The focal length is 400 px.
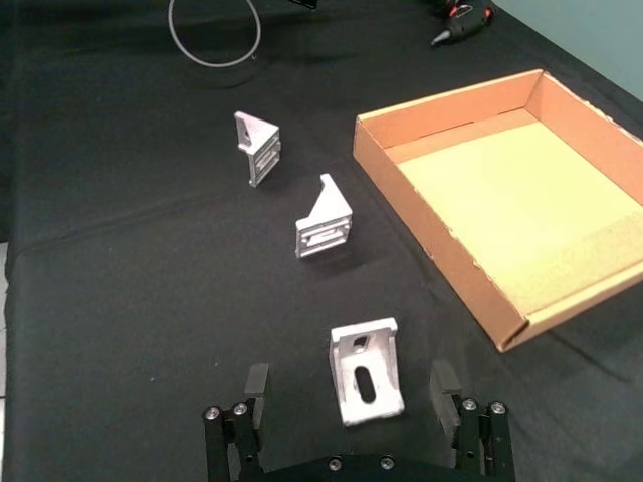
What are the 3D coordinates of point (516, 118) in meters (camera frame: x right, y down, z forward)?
(0.194, -0.122, 0.389)

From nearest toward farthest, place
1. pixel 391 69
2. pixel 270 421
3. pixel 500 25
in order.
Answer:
pixel 270 421, pixel 391 69, pixel 500 25

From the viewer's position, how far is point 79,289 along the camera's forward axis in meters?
0.261

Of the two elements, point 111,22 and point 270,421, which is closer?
point 270,421

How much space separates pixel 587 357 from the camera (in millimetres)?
248

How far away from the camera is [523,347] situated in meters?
0.250

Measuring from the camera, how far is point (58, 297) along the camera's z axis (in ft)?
0.844

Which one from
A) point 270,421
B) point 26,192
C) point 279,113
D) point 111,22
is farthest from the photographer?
point 111,22

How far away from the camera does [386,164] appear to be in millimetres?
299

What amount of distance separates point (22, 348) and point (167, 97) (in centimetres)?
25.7

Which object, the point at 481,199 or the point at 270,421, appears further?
the point at 481,199

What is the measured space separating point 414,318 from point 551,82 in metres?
0.274

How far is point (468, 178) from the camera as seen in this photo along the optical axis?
1.104 feet

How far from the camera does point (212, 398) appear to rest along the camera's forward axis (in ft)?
0.737

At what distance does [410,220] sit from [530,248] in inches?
3.68

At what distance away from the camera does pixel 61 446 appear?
0.208 meters

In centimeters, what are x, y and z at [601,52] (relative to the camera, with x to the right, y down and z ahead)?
(34.6, -23.3, 48.4)

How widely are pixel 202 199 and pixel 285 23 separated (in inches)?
11.60

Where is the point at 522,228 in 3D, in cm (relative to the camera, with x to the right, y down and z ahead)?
(15.8, -1.0, 30.7)

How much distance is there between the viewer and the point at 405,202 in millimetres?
293

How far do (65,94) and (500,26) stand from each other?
0.514 meters

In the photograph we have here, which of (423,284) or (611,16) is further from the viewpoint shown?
(611,16)

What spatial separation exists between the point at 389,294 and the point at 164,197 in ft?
0.621
